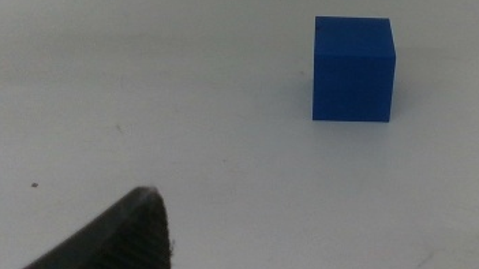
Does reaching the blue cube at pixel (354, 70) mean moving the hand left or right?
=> I'm going with right.
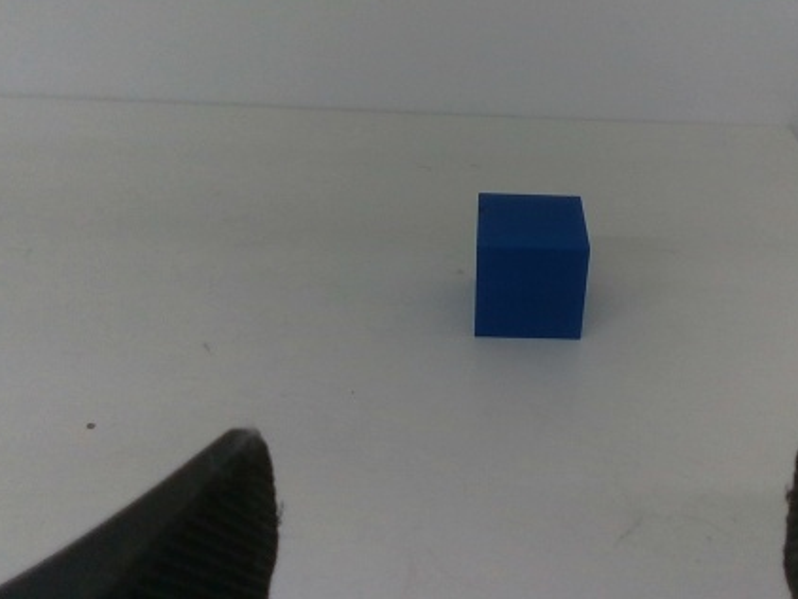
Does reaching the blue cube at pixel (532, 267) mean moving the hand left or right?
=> I'm going with right.
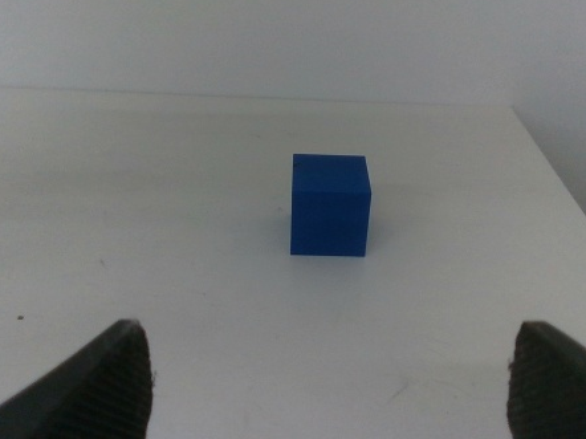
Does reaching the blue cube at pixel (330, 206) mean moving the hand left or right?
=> I'm going with right.
